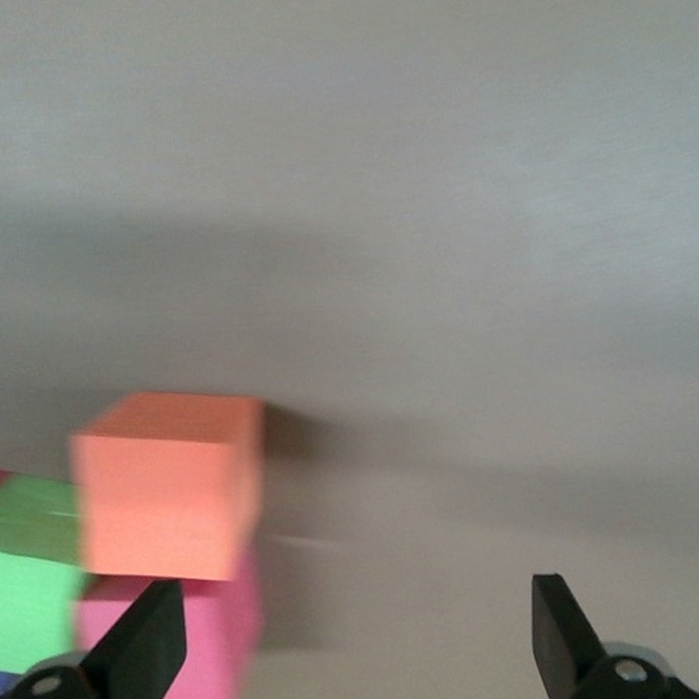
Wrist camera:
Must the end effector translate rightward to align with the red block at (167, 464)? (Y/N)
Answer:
N
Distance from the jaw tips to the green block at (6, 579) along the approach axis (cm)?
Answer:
7.8 cm
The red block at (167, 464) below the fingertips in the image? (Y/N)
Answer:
N
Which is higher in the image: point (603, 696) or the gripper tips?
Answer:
the gripper tips
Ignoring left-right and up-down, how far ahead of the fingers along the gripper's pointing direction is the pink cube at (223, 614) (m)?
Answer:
0.089 m
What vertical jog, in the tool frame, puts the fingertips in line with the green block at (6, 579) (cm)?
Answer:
down: 3.7 cm
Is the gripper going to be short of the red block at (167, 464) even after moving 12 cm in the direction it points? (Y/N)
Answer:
N
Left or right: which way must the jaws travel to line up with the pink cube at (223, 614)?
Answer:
left
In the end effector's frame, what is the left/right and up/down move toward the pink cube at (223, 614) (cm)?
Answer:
left: 6.5 cm, then down: 5.9 cm
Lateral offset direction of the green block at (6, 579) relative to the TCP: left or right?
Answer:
left
